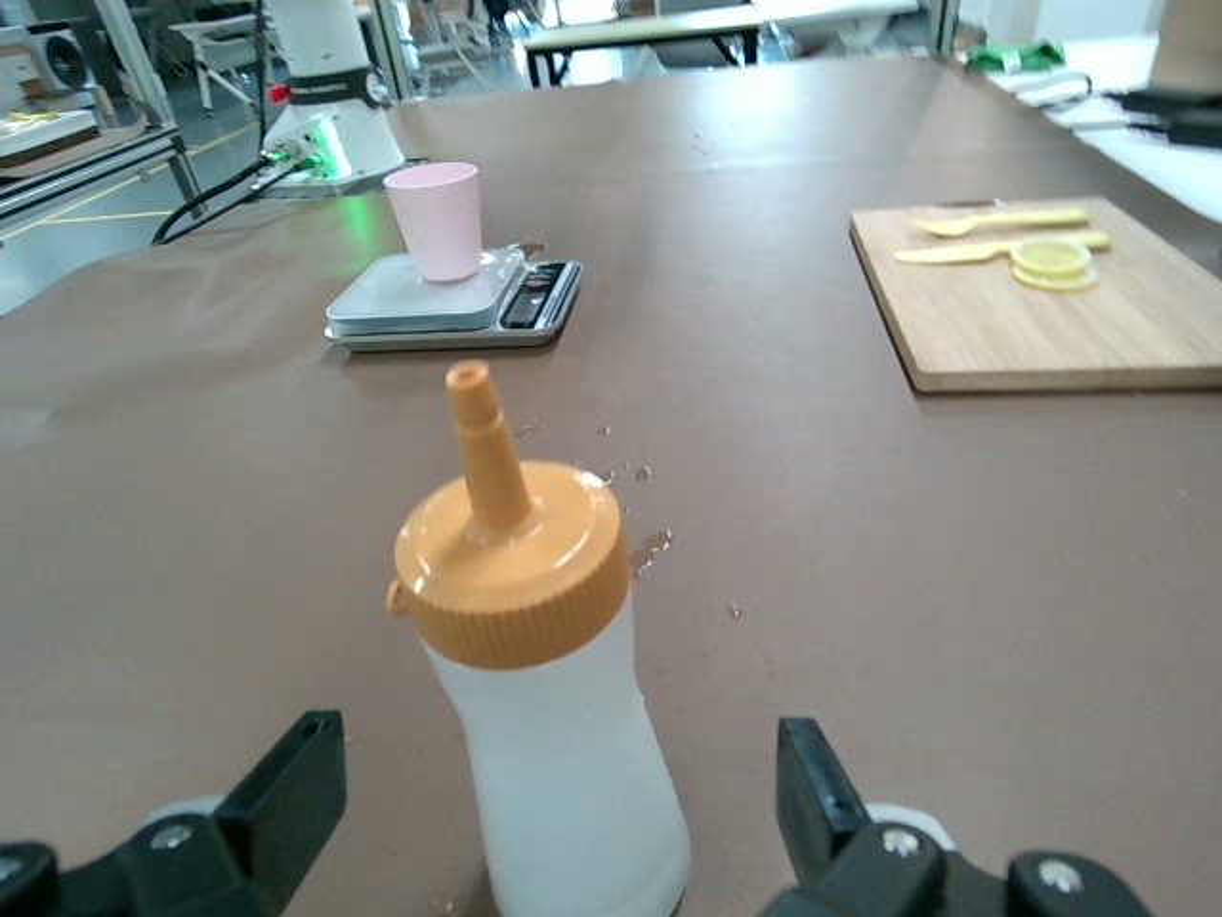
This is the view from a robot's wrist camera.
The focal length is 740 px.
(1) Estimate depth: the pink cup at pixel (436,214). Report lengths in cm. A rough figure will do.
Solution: roughly 59 centimeters
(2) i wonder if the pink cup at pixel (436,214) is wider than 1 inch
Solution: yes
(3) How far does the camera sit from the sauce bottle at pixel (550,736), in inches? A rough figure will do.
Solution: roughly 7 inches
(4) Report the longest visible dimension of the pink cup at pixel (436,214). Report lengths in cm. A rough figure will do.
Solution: roughly 9 centimeters
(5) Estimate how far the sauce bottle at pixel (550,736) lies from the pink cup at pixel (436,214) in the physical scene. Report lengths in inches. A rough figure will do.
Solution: roughly 20 inches
